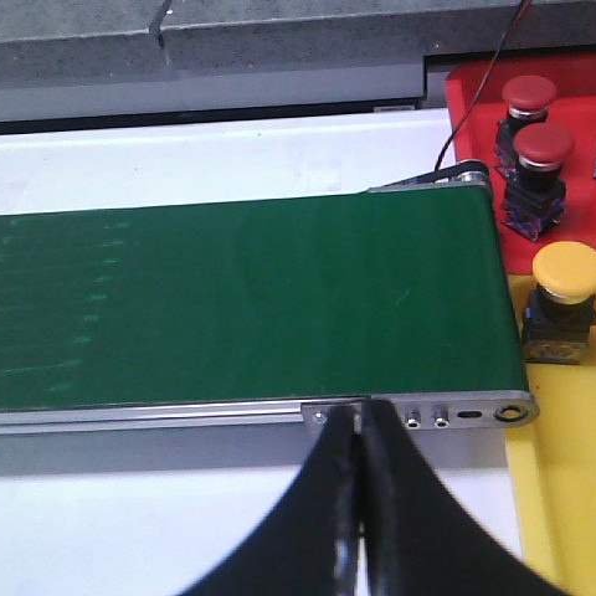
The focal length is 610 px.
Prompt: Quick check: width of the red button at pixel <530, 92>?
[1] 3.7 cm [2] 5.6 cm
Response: [1] 3.7 cm

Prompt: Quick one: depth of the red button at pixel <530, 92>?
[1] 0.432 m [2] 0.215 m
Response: [1] 0.432 m

